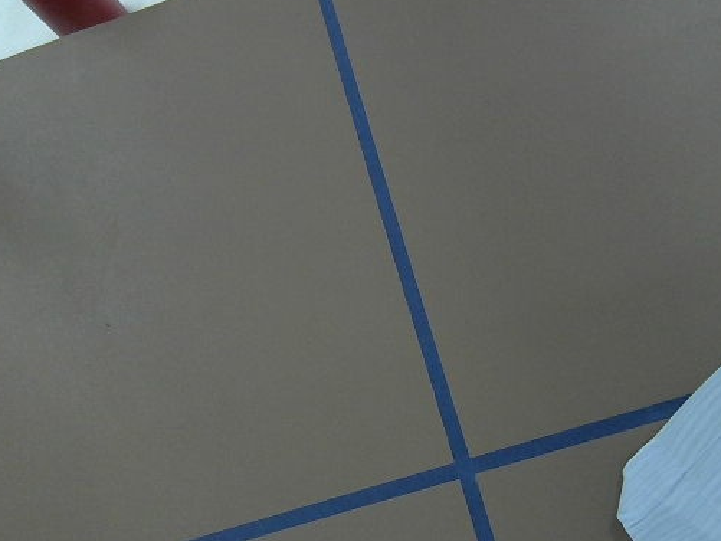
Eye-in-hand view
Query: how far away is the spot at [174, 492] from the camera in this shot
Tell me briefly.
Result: 434 millimeters.
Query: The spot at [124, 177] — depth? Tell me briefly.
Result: It's roughly 503 millimeters from the lens.
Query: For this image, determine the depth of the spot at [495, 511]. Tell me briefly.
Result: I'd say 395 millimeters.
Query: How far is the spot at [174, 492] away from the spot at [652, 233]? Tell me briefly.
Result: Looks like 349 millimeters.
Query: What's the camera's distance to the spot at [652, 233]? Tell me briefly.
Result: It's roughly 420 millimeters from the lens.
